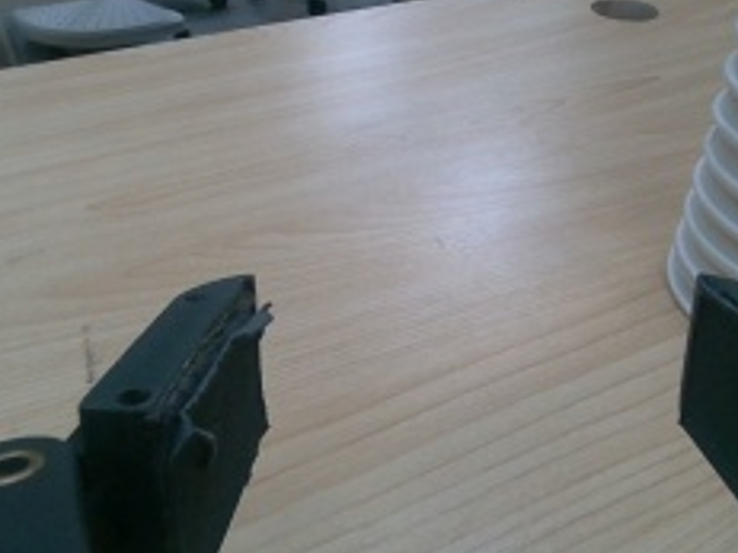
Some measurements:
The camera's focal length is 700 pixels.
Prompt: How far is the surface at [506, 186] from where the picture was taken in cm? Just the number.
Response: 32.2

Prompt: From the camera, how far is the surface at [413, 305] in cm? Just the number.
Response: 26.0

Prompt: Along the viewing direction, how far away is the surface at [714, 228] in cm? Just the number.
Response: 23.1

